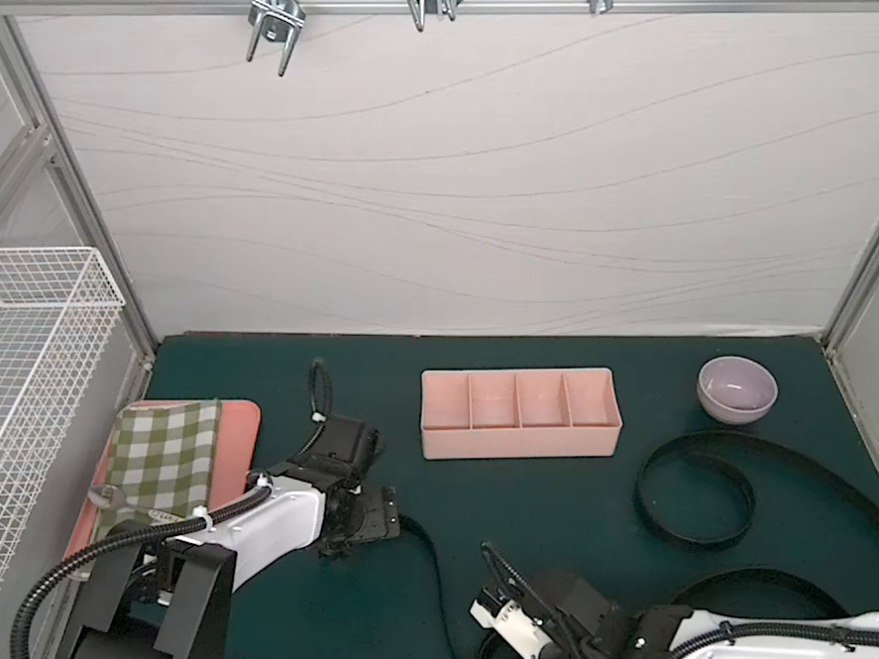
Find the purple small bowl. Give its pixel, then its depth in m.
(740, 388), 1.135 m
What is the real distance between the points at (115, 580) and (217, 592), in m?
0.07
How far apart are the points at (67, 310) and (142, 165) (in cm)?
38.8
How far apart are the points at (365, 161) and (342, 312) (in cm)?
27.2
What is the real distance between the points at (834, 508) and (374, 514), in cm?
65.3
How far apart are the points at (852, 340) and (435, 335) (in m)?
0.72
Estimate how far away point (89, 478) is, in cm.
104.6
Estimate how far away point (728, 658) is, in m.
0.57
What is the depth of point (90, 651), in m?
0.49
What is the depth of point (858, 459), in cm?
109.4
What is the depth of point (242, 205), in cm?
103.6
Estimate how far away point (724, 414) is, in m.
1.08
